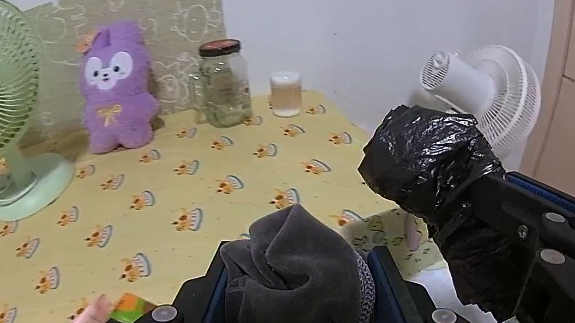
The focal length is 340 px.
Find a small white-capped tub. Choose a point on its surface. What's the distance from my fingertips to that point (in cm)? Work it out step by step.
Where the fingertips would meet: pixel (301, 252), depth ≈ 13.1 cm
Small white-capped tub: pixel (285, 95), depth ≈ 57.5 cm
Forward = object depth - fingertip depth = 57.5 - 13.1 = 44.4 cm
Right of the fingertips ≈ -2.7 cm
Down from the fingertips ≈ -15.6 cm
Distance = √(forward² + right² + down²) = √(44.4² + (-2.7)² + (-15.6)²) = 47.1 cm
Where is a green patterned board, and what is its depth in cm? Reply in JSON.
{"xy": [167, 13], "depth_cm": 53.5}
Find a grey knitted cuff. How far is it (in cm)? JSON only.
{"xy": [365, 301], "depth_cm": 8.9}
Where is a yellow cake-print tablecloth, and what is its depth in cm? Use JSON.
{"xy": [167, 198], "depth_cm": 40.5}
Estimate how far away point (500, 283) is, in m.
0.112
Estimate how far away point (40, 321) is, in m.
0.235
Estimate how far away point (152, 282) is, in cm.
29.3
